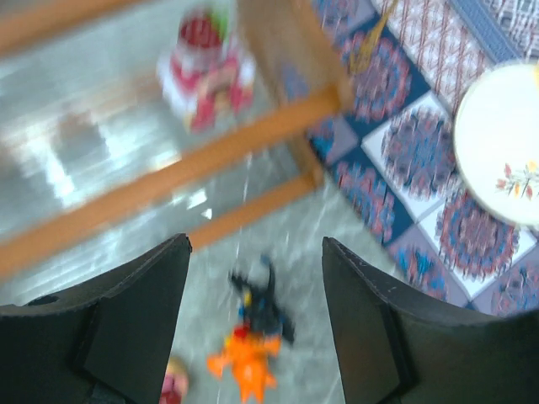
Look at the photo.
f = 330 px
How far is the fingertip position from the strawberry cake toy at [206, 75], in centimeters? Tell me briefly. From the end effector fingertips to the strawberry cake toy at [206, 75] it is 9.1 centimeters.
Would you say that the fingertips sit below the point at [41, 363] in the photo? No.
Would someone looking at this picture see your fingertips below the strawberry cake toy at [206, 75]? Yes.
